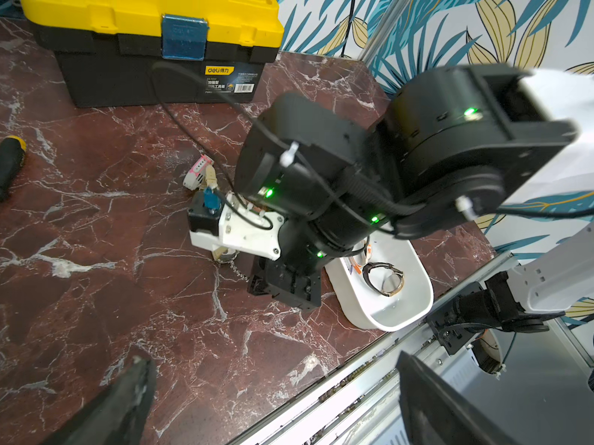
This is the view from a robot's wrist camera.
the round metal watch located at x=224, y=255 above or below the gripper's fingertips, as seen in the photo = above
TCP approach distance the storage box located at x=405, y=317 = 23 cm
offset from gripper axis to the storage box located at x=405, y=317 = right: 21 cm and down: 22 cm
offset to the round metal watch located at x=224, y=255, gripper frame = left: 8 cm, down: 13 cm and forward: 26 cm
